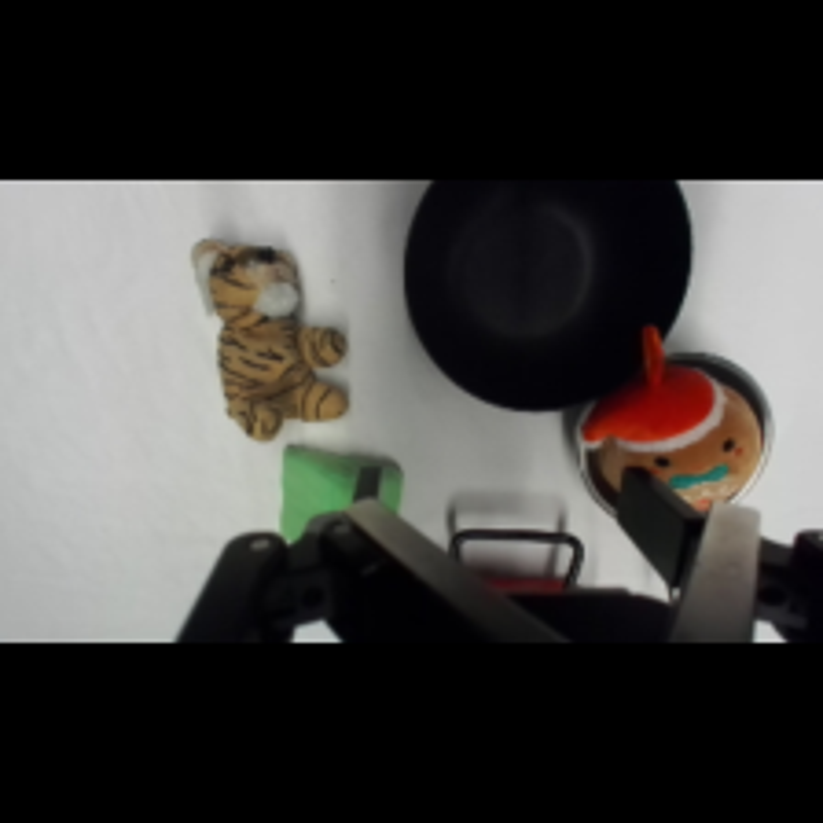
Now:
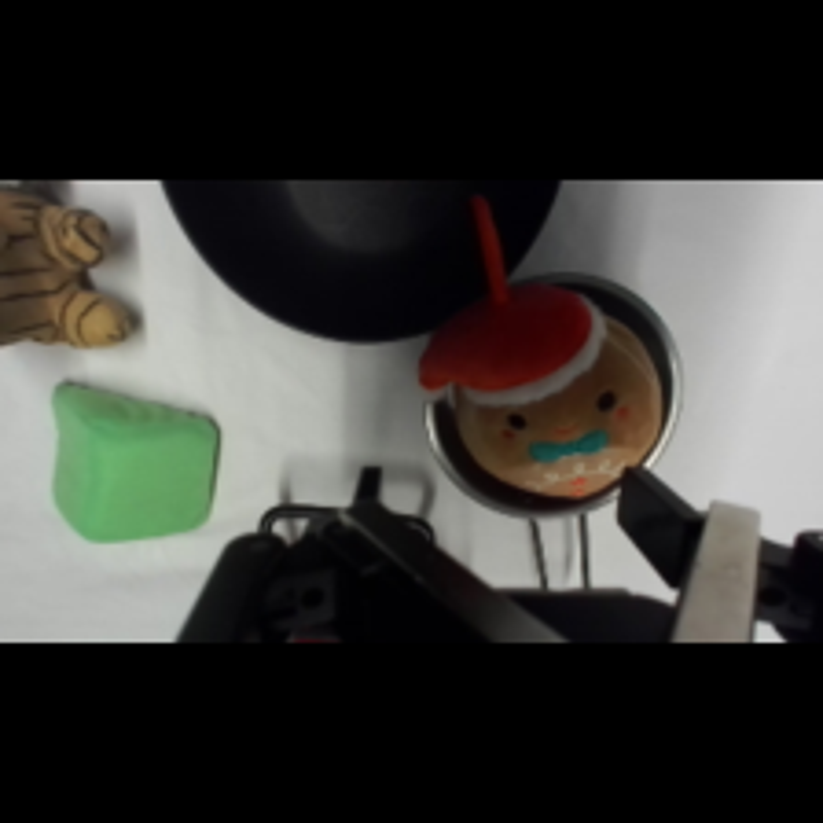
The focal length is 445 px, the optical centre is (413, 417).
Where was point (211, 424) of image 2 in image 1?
[397, 469]
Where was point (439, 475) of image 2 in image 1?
[575, 502]
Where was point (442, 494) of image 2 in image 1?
[575, 514]
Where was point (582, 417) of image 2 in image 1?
[716, 458]
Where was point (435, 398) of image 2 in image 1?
[592, 447]
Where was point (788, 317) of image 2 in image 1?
out of view
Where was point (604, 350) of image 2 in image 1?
[726, 411]
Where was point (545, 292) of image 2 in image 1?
[682, 374]
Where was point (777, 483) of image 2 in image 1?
out of view
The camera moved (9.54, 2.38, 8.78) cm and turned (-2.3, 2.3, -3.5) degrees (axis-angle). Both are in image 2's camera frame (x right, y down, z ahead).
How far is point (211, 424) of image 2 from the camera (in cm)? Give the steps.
Match in image 1: (397, 469)
Lens distortion: small
Without the rotation = (397, 469) rotated by (2.3, -2.3, 3.5) degrees = (377, 449)
Shift in x = 377 - 211 = 166 px
Pixels from centre = 377 - 413 = -36 px
Depth = (focal length × move right - pixels from centre × move ahead) / shift = (445 × 9.54 - (-36) × 8.78) / 166 = (4245.3 - (-316.08)) / 166 = 4561.38 / 166 = 27.5 cm
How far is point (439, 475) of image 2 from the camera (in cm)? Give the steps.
Match in image 1: (575, 502)
Lens distortion: small
Without the rotation = (575, 502) rotated by (2.3, -2.3, 3.5) degrees = (549, 492)
Shift in x = 549 - 439 = 110 px
Pixels from centre = 549 - 413 = 136 px
Depth = (focal length × move right - pixels from centre × move ahead) / shift = (445 × 9.54 - 136 × 8.78) / 110 = (4245.3 - 1194.08) / 110 = 3051.22 / 110 = 27.7 cm
